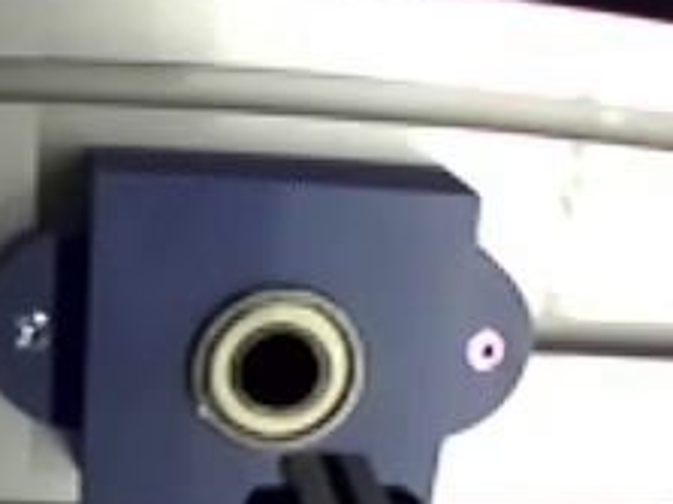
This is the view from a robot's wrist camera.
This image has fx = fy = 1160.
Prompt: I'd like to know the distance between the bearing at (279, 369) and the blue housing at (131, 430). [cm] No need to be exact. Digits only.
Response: 3

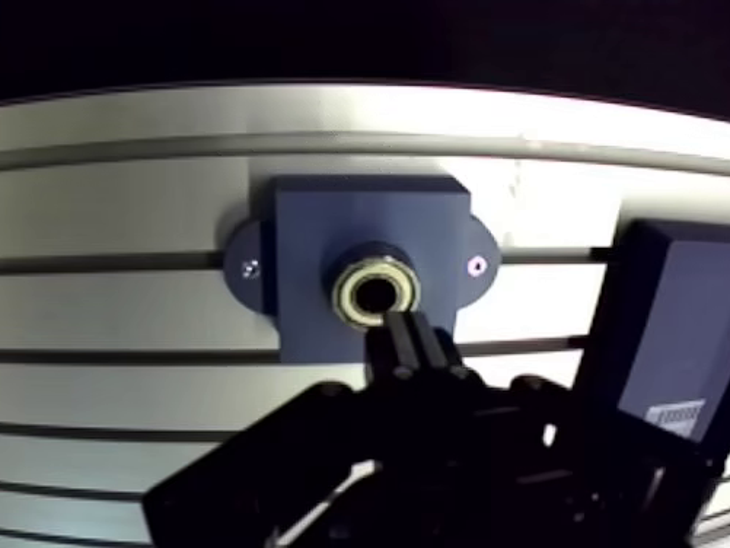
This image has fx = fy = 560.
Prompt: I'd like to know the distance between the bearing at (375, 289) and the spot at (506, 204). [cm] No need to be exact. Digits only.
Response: 7

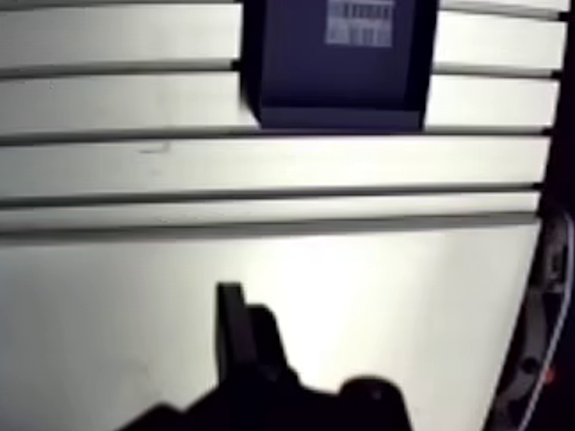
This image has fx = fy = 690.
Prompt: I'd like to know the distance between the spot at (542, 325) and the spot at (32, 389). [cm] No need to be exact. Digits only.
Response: 48

